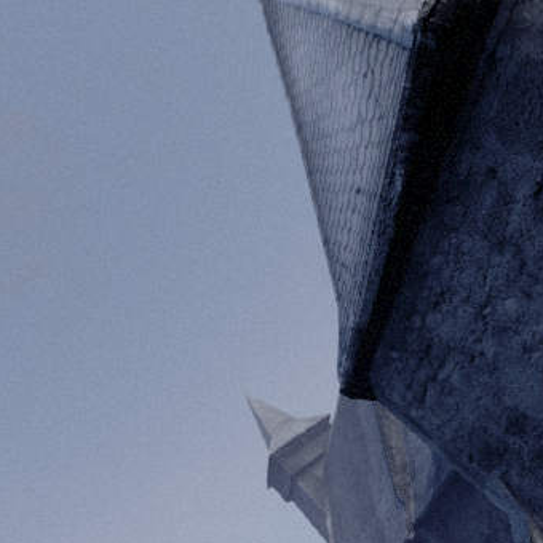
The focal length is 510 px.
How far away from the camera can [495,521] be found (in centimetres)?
1121

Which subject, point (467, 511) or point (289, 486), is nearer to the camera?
point (467, 511)

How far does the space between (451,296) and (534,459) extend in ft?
3.74

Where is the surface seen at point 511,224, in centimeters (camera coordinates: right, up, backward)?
(119, 20, -285)

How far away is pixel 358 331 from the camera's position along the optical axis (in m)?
3.90

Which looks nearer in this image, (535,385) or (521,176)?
(521,176)

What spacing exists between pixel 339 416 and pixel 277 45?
60.4ft

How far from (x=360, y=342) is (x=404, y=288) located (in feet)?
2.07

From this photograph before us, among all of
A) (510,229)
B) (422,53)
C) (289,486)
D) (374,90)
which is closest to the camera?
(422,53)

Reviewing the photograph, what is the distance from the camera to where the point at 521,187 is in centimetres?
275

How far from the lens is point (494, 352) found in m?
3.21

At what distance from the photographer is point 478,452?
11.8ft

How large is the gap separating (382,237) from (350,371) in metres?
1.40

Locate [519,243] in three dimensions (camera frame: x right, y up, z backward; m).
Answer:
(1.24, 0.11, -2.86)

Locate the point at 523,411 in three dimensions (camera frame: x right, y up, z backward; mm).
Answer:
(1484, -867, -3215)

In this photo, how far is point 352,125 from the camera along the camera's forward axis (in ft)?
13.8

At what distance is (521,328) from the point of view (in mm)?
3023

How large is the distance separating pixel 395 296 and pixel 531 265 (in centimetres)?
93

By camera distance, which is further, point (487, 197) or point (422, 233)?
point (422, 233)

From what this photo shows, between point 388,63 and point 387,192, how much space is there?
0.89 meters

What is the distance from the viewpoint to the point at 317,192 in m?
5.39

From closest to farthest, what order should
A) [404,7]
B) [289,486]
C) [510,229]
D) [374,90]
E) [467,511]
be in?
[510,229]
[404,7]
[374,90]
[467,511]
[289,486]

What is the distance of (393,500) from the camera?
14625 mm
